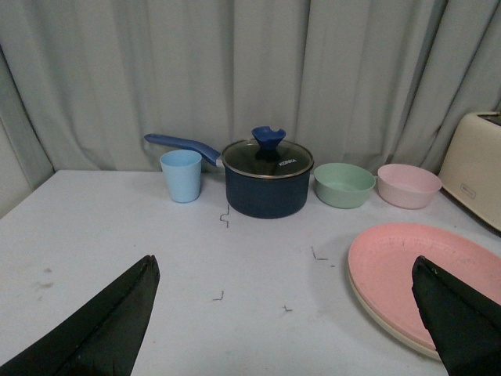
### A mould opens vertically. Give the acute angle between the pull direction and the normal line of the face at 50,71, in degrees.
82

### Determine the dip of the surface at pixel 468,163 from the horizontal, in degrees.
88

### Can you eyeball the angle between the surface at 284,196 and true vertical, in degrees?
9

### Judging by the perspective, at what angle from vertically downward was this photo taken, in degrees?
61

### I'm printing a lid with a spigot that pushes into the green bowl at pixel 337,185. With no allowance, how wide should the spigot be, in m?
0.107

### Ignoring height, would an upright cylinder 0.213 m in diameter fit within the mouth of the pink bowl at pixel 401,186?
No.

